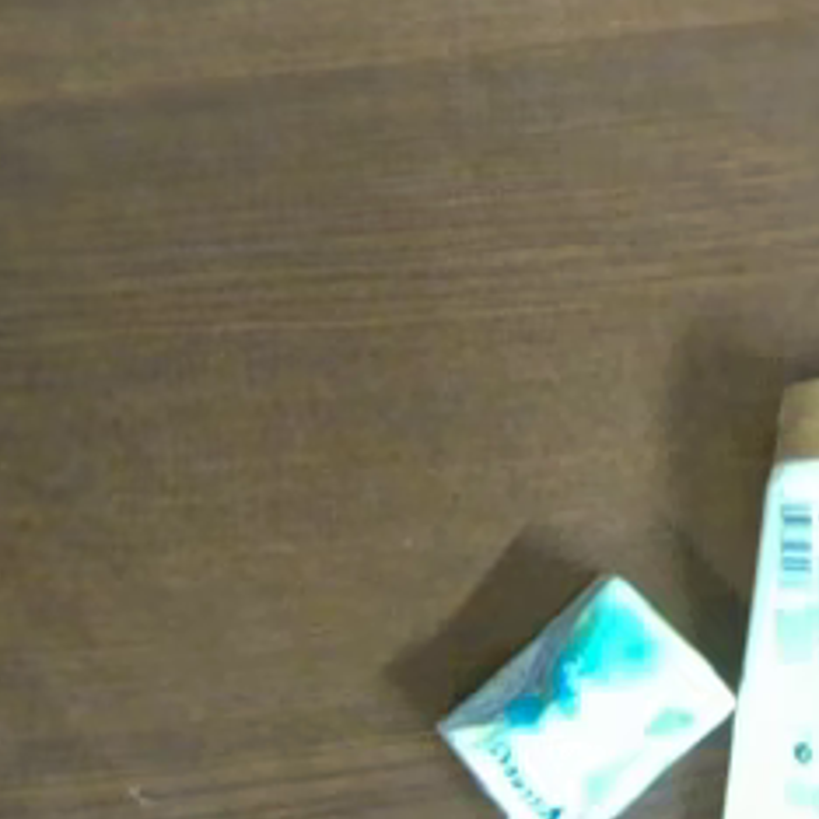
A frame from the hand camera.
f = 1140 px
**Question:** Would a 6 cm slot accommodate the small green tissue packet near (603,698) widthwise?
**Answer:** Nope

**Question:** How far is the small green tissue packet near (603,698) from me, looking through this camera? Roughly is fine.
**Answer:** 13 in

